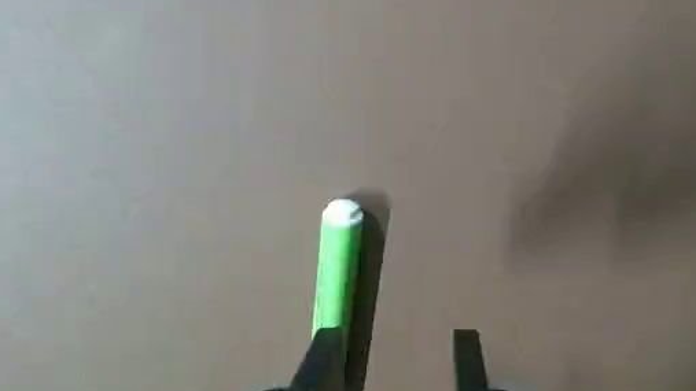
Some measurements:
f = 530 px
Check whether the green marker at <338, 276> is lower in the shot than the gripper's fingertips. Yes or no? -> no
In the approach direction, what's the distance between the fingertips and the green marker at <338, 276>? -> 2.1 inches
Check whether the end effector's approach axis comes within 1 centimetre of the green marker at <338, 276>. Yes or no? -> no
